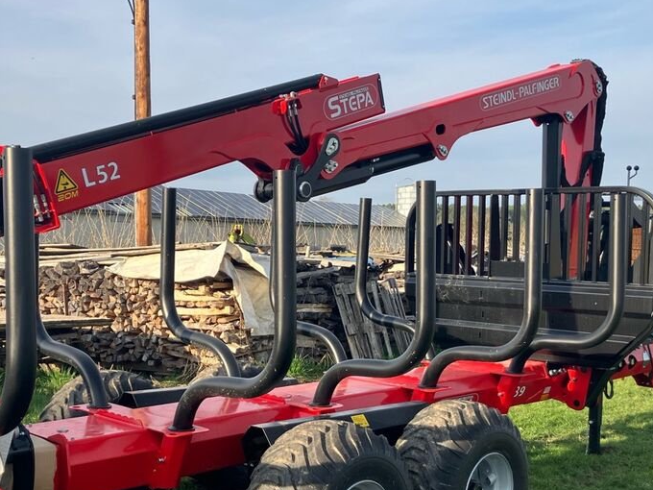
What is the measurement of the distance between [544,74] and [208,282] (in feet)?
15.5

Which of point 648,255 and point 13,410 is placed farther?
point 648,255

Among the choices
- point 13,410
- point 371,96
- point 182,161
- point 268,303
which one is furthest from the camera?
point 268,303

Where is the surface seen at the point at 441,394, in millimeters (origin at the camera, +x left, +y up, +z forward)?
(-687, -895, 5191)

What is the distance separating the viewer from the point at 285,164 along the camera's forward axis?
493 centimetres

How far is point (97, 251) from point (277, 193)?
352 inches

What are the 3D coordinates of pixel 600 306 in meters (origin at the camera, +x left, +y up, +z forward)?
(-1.74, -0.39, 5.60)

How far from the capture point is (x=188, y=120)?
4403 millimetres

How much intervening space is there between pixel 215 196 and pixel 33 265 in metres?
38.9

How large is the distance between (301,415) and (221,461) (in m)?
0.55

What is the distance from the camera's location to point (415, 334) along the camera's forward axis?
4.31 metres

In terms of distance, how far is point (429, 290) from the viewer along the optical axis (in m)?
4.27

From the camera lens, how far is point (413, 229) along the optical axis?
6693 millimetres

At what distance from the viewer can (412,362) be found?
14.2ft

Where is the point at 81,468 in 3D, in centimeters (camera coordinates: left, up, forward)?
(107, -97, 367)

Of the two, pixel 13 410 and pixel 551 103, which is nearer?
pixel 13 410

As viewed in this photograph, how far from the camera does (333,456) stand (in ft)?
12.6

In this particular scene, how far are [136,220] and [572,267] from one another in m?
9.39

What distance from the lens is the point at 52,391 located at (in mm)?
8367

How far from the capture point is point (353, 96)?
17.0 feet

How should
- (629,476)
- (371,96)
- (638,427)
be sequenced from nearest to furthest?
(371,96) < (629,476) < (638,427)

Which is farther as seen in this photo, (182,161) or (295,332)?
(182,161)

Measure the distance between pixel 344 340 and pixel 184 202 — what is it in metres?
24.5
